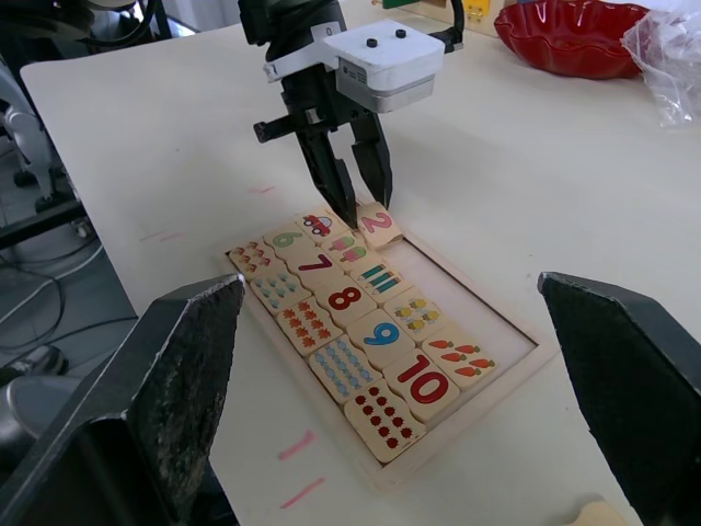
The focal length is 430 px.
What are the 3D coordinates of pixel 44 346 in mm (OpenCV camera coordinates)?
(-825, 234, 1128)

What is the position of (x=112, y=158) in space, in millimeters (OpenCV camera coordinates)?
(-239, -101, 421)

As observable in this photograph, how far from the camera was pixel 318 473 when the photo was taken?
0.652 feet

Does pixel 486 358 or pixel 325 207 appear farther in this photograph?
pixel 325 207

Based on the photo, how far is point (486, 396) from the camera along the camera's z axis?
0.221 metres

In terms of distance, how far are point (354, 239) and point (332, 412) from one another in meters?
0.131

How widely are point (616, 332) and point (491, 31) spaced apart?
66.8 cm

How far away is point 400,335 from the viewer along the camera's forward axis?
9.76 inches

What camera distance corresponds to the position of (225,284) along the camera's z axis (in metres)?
0.092

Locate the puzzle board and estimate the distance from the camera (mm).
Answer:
(498,374), 230 mm

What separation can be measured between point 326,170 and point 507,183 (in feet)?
0.543

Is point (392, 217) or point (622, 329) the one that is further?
point (392, 217)

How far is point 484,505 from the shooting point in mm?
186

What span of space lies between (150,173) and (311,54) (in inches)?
9.26

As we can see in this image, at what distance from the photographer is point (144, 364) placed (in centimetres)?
6.1

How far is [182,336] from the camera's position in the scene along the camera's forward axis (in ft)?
0.227

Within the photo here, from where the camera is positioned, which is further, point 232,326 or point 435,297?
point 435,297

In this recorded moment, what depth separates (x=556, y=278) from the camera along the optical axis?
91 millimetres
